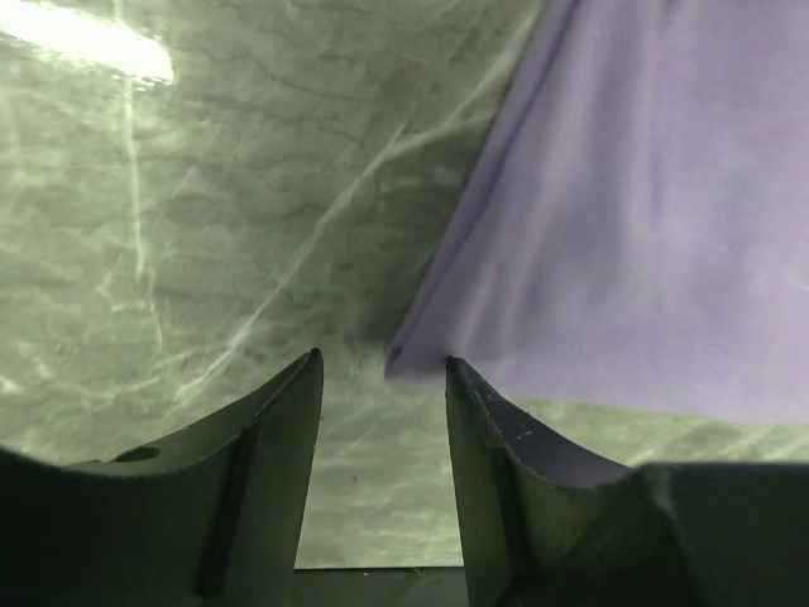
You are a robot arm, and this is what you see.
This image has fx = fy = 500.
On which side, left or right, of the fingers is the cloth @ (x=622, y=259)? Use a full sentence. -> To grasp the cloth @ (x=622, y=259), the jaws have to slide right.
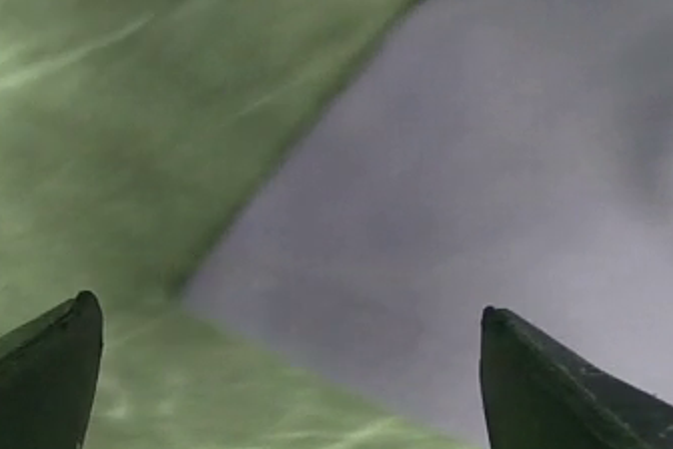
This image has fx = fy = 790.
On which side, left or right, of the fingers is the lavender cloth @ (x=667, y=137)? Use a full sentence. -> To grasp the lavender cloth @ (x=667, y=137), the jaws have to slide right.
